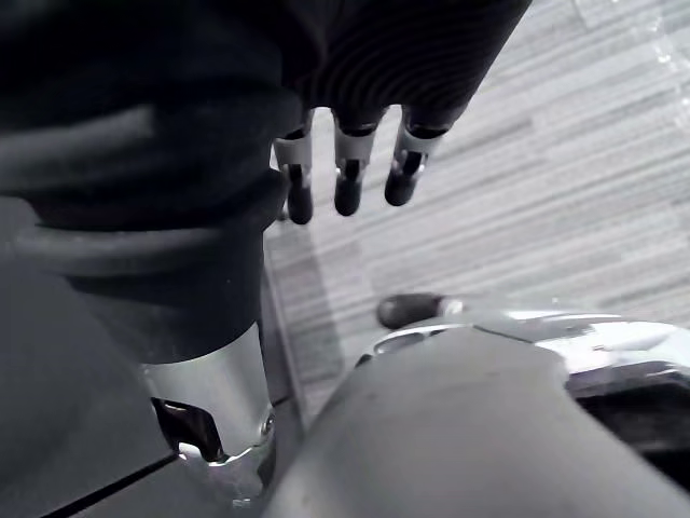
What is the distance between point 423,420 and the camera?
0.345 feet

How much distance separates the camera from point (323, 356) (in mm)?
597

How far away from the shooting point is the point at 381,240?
583mm

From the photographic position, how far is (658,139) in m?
0.474

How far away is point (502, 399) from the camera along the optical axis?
0.361 feet

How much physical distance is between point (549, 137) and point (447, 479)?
602 millimetres

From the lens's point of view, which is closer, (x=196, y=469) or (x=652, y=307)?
(x=196, y=469)

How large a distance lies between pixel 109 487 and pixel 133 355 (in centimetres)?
13.8

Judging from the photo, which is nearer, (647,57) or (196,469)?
(196,469)

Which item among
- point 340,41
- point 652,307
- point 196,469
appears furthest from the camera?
point 652,307

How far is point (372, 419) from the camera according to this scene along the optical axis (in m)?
0.111

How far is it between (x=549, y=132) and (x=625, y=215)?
0.558 feet

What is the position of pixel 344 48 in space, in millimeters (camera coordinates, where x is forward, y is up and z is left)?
(62, 43, -2)

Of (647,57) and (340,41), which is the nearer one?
(340,41)

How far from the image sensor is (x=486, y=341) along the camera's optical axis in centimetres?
16.5

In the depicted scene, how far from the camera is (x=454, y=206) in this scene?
1.815 feet

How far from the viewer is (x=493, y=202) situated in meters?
0.538

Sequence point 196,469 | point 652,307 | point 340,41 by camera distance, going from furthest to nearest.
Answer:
point 652,307 → point 196,469 → point 340,41

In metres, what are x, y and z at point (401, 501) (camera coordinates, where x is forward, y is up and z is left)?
(0.079, -0.056, -0.016)

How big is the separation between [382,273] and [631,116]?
17.57 inches

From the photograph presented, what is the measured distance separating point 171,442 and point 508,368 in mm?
120

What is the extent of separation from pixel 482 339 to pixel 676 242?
507 mm

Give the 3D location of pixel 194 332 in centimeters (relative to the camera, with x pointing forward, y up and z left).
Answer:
(6.3, -1.2, 2.7)
